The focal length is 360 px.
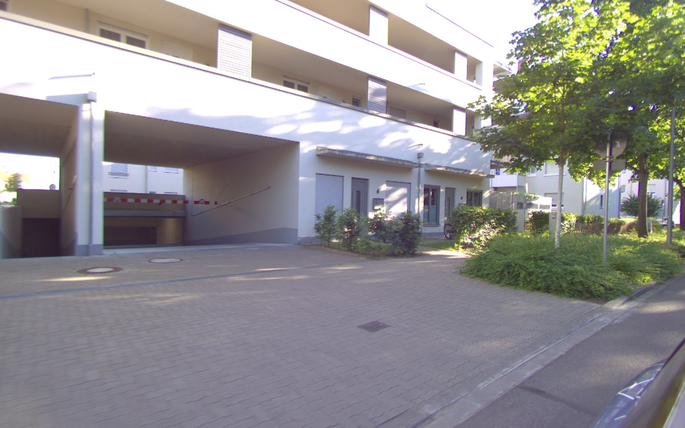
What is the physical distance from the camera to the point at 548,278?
7062 mm

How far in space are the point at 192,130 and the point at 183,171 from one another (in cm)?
1297

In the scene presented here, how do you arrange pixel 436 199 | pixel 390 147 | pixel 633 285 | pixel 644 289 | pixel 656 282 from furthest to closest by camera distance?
1. pixel 436 199
2. pixel 390 147
3. pixel 656 282
4. pixel 644 289
5. pixel 633 285

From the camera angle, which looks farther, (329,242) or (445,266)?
(329,242)

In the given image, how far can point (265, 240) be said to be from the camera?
15011 millimetres

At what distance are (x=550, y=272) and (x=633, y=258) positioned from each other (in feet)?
8.79

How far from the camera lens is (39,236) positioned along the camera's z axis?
80.3ft

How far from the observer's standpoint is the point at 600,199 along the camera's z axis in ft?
112

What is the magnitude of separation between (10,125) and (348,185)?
11494mm

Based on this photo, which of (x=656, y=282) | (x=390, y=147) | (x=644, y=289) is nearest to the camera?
(x=644, y=289)

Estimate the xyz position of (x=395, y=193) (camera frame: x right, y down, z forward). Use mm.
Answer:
(2403, -875, 16485)

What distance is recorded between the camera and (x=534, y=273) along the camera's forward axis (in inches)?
286

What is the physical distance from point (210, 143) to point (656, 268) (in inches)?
569

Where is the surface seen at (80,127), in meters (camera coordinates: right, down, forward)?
(-6.47, -2.05, 8.90)

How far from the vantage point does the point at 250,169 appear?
16.2 m

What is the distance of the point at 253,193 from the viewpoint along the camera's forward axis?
630 inches

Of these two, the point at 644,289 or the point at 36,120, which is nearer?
the point at 644,289

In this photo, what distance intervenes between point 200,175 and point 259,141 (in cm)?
903

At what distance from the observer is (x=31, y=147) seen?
1638 cm

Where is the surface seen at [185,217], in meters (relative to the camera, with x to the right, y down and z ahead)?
(-10.10, 0.22, 23.30)

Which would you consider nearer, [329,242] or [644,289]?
[644,289]

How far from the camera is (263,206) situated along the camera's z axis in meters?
15.2

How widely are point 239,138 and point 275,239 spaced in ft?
12.9
